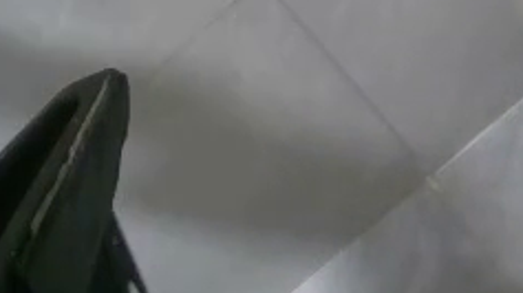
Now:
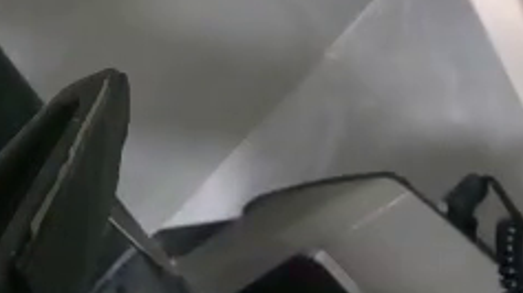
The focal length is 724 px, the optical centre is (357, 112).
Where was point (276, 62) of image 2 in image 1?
[375, 182]
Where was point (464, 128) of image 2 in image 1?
out of view
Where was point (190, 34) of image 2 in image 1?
[287, 151]
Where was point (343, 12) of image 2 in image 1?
[453, 134]
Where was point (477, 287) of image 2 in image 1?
out of view
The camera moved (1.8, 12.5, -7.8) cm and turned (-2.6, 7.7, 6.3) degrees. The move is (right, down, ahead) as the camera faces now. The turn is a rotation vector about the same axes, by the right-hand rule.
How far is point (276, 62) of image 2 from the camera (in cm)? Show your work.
Same point in image 1: (375, 182)
Lens distortion: small
Corrected for the turn = (375, 182) rotated by (2.6, -7.7, -6.3) degrees = (283, 152)
Disparity in y = 152 - 62 = 90 px
Pixels from centre = 152 - 112 = 40 px
Depth = (focal length * move down - pixels from centre * move ahead) / disparity = (724 * 12.5 - 40 * (-7.8)) / 90 = (9050 - (-312)) / 90 = 9362 / 90 = 104.0 cm
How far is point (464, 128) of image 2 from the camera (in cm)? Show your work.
Same point in image 1: out of view, so can't triangulate
Depth: about 88.6 cm
